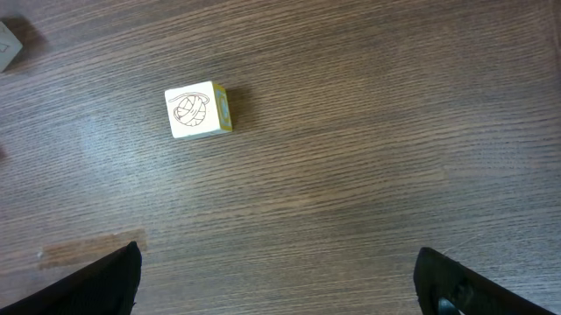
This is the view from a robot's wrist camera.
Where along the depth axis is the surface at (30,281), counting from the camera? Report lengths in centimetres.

Around 21.7 centimetres.

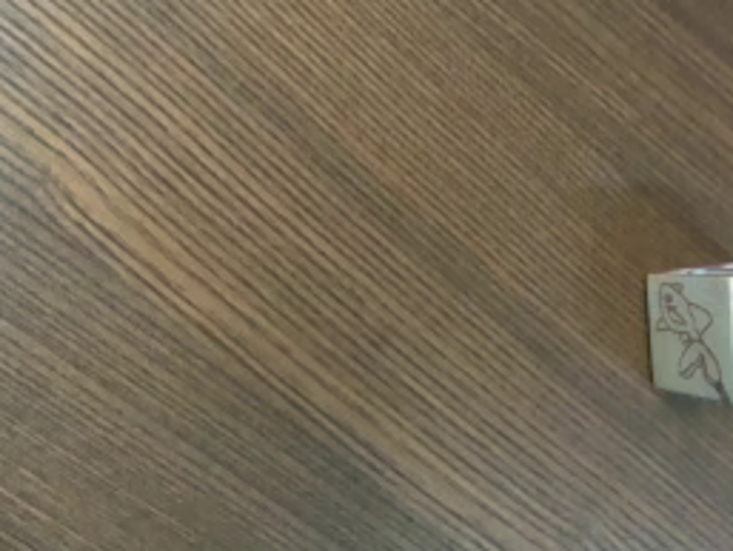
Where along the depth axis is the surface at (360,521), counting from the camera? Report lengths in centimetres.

Around 23.1 centimetres.

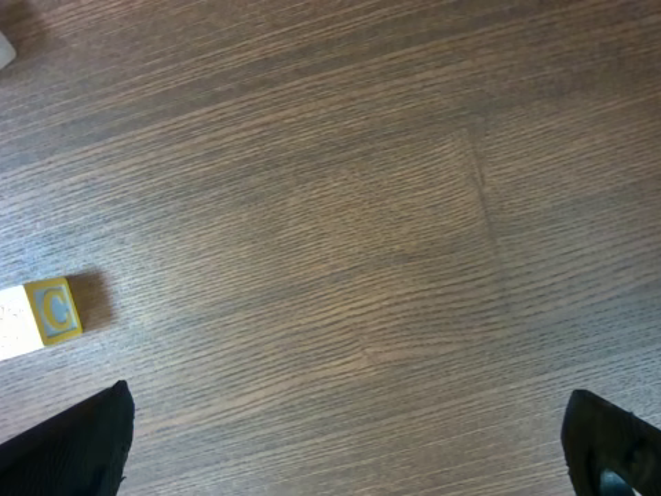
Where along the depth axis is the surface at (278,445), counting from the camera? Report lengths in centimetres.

Around 22.7 centimetres.

